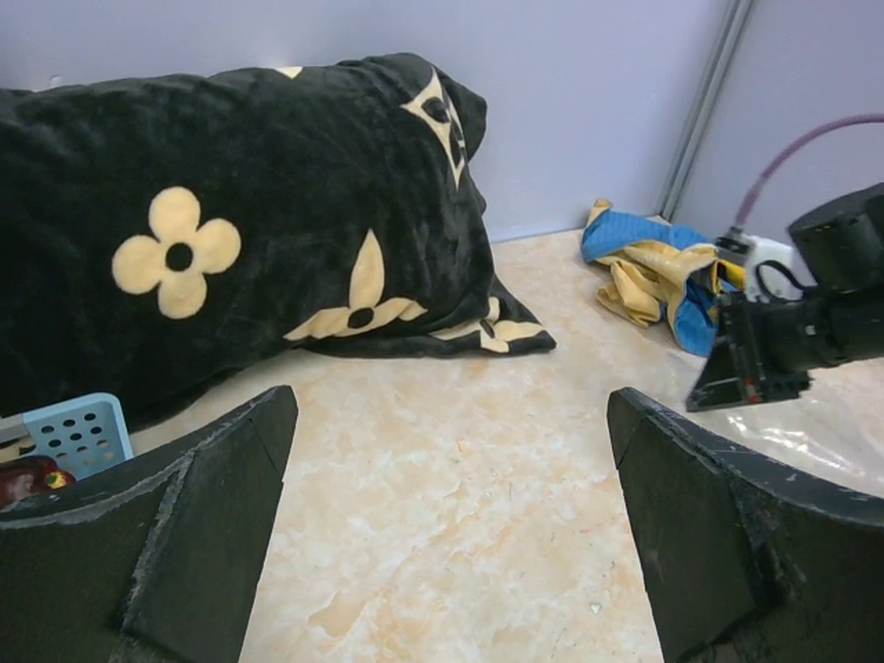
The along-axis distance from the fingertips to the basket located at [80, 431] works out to 14 cm.
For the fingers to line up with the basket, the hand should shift 30 cm left.
